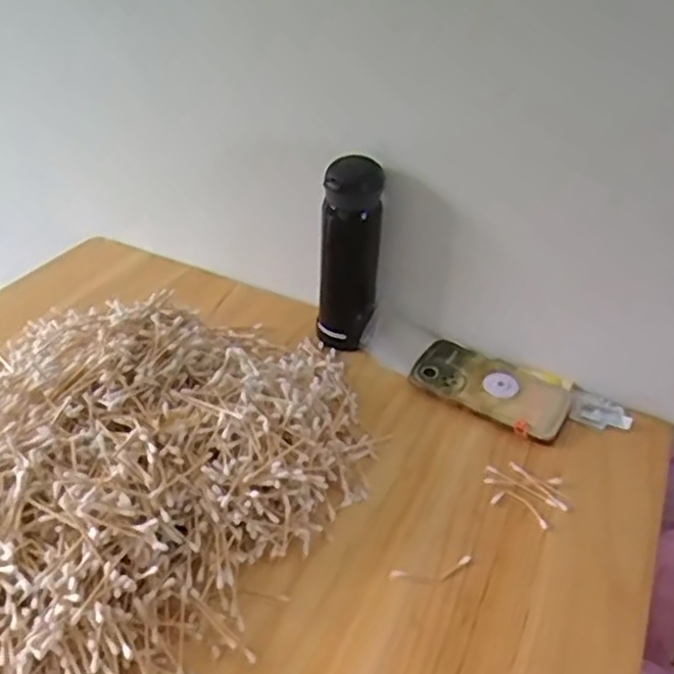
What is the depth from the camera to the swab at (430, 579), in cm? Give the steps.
Edge pixels: (389, 578), (472, 561)
Physical size across the line of sight ≈ 6.9 cm
Apparent size = √((472 - 389)² + (578 - 561)²) = 85 px
Focal length ≈ 700 px
Distance from the camera = focal length × physical size / apparent size = 700 × 6.9 / 85 = 56.8 cm
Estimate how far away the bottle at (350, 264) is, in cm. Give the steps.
Edge pixels: (354, 154), (340, 350)
Physical size across the line of sight ≈ 21.8 cm
Apparent size = √((354 - 340)² + (350 - 154)²) = 196 px
Distance from the camera = focal length × physical size / apparent size = 700 × 21.8 / 196 = 77.9 cm
